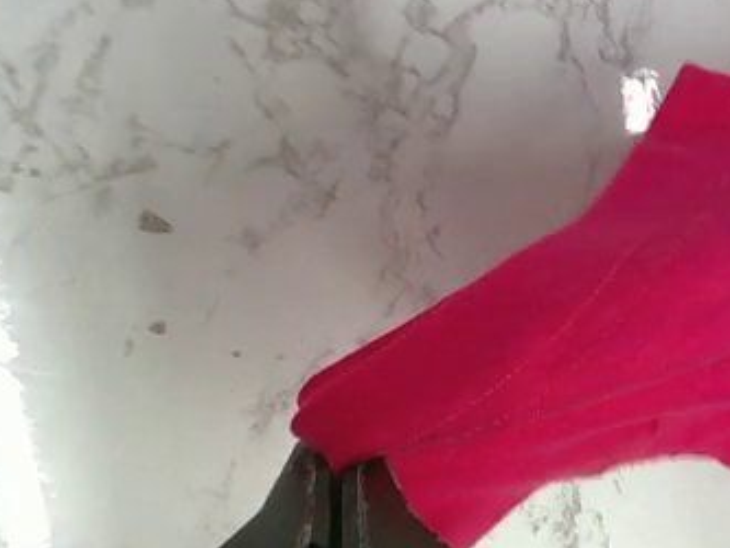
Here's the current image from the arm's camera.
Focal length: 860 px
the point at <187, 314> depth value (centimetres) ... 28.0
real distance the point at <187, 314> to the point at <717, 44> (centimetres) ... 21.5
depth to the point at <389, 215> (centimetres) ... 29.6
the point at <301, 154> depth estimate (centimetres) ... 28.4
camera-to-point at <378, 327> distance (centimetres) ... 30.0
the point at <301, 154> / the point at <389, 215> distance (centimetres) ... 3.7
